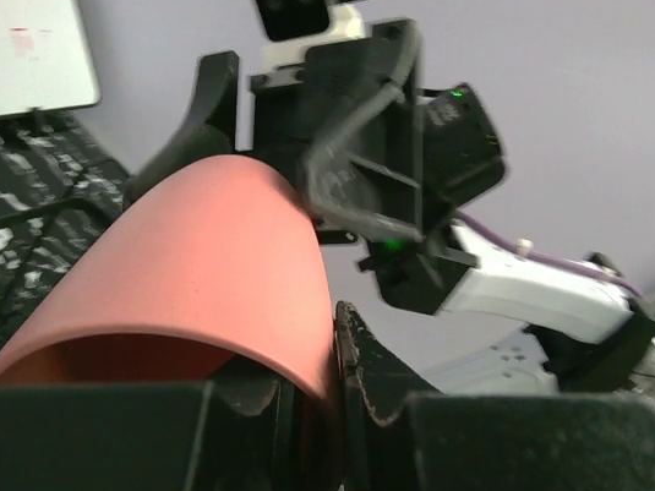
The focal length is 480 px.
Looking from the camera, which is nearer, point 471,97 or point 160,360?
point 160,360

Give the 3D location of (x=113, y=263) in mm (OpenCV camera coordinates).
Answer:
(-43, 4, 96)

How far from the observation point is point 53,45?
0.658 m

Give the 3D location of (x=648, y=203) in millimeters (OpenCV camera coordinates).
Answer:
(491, -64, 721)

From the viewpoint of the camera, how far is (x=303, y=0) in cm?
25.1

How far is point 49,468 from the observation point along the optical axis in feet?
0.101

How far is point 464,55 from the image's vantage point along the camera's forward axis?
68.3 cm

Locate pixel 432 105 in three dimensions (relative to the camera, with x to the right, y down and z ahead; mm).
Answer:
(65, -86, 292)

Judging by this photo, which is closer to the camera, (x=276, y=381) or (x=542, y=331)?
(x=276, y=381)

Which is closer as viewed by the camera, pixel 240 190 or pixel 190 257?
pixel 190 257

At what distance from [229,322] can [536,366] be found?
18.12 inches

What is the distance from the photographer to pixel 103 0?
0.734 meters

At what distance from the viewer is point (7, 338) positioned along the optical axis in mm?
440

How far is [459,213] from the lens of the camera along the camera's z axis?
39.3cm

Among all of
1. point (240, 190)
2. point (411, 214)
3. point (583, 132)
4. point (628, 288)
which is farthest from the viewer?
point (583, 132)

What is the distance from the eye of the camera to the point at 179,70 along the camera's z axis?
758mm

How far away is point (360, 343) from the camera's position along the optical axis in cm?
10.2

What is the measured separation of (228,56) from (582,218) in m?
0.675

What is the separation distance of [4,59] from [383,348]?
676mm

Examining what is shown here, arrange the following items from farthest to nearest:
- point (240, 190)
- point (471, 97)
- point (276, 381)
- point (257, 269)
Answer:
point (471, 97) > point (240, 190) > point (257, 269) > point (276, 381)

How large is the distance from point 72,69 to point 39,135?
12.0 centimetres

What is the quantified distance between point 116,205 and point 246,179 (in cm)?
59.3

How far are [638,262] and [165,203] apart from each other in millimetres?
835
